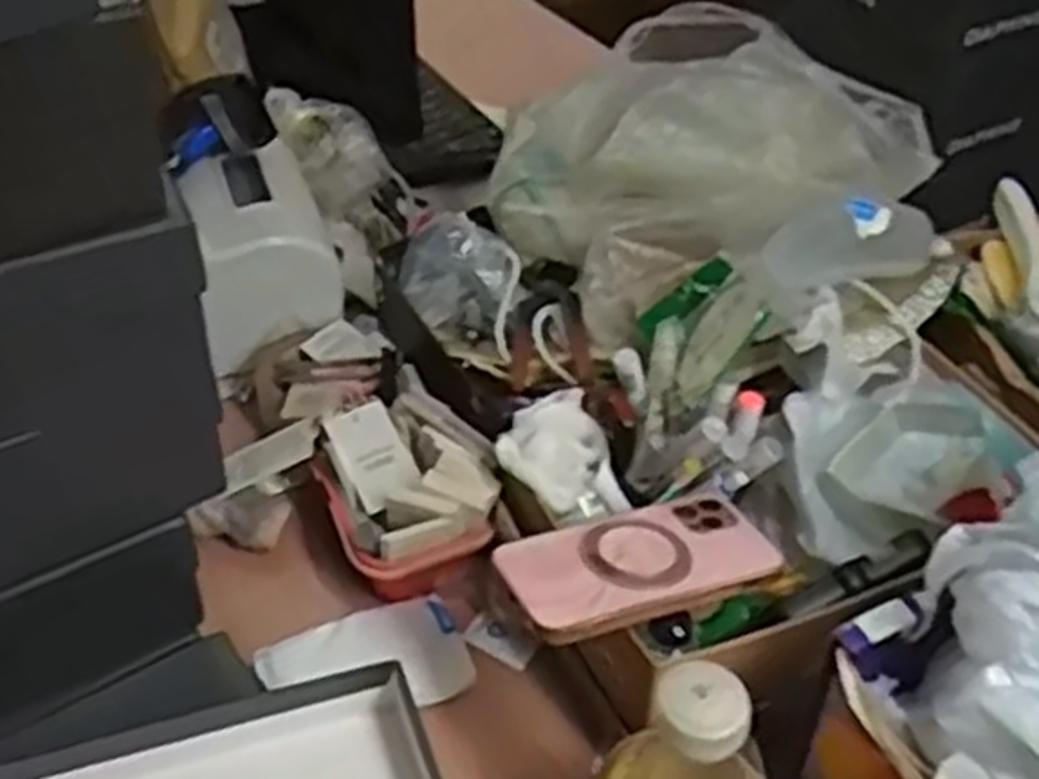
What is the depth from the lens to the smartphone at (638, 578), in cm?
64.7
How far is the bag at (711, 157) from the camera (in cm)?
87.8
